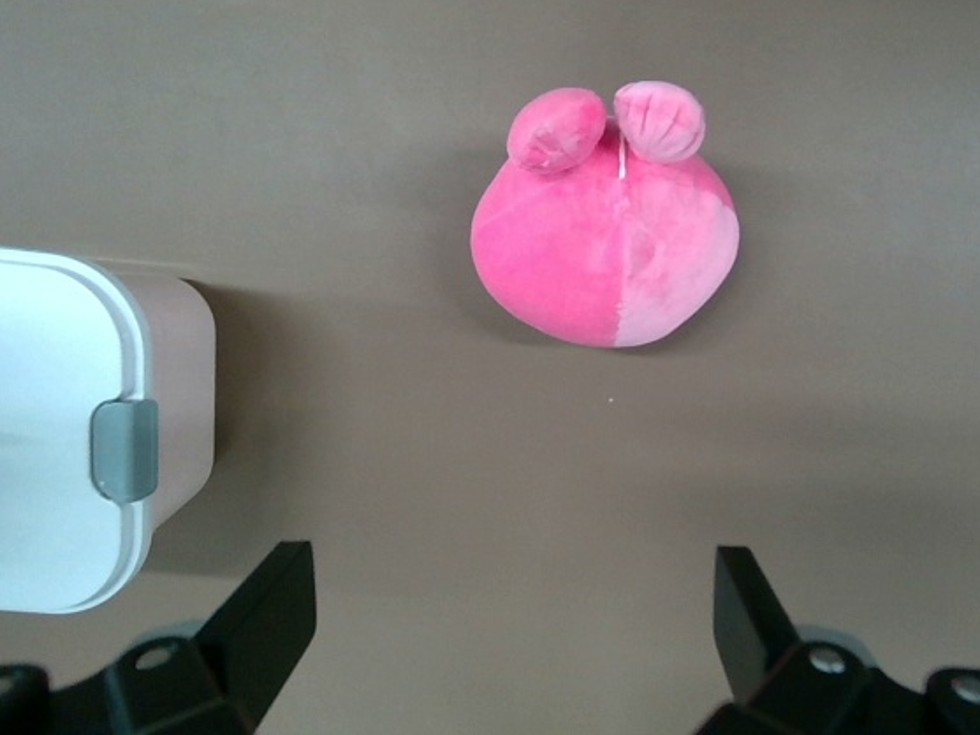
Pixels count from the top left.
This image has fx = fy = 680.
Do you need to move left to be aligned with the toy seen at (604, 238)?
No
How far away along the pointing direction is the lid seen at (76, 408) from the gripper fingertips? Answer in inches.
About 10.2 in
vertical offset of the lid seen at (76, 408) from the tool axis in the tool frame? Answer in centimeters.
2.8 cm down
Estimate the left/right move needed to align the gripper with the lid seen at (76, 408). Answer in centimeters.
29.4 cm left
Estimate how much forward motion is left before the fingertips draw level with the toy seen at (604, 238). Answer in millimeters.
About 269 mm
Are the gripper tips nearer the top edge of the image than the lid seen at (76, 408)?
No
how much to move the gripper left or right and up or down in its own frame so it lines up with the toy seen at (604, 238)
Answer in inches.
1.4 in right / 3.0 in up
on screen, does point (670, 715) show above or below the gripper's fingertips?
Below
